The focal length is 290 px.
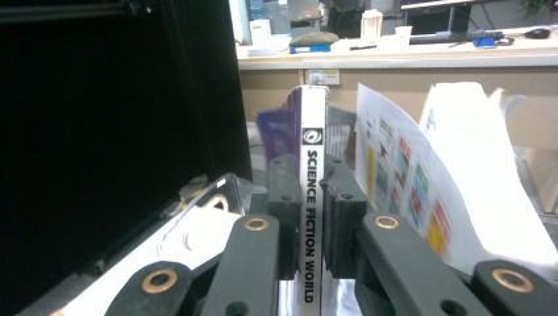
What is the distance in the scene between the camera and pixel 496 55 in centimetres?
113.3

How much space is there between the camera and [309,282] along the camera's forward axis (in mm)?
88

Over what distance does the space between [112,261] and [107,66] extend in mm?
863

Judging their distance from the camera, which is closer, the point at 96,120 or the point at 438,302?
the point at 438,302

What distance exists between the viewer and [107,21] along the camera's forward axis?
3.576 ft

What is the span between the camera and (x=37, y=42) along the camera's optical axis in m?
0.913

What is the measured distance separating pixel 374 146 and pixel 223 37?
120.8cm

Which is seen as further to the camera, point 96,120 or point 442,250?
point 96,120

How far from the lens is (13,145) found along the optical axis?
0.895m

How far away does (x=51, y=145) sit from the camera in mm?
985

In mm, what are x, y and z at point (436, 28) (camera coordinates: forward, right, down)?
(1592, 882, -729)

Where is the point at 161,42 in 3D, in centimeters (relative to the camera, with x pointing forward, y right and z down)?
(130.5, -53.7, -53.0)

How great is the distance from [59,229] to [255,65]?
123.7 centimetres

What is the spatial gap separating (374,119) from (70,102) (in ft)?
3.798

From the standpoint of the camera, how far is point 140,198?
133.8 cm

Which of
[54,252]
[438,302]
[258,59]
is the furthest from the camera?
[258,59]

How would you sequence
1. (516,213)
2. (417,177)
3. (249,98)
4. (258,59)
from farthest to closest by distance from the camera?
(249,98), (258,59), (417,177), (516,213)

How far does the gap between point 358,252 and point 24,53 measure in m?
1.202

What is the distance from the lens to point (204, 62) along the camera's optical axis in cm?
132.2

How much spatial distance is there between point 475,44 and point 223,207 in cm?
144.5

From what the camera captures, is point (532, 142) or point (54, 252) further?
point (532, 142)

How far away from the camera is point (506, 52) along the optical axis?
1.128 meters

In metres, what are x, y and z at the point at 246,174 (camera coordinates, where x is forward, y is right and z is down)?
(1.579, -0.175, 0.088)
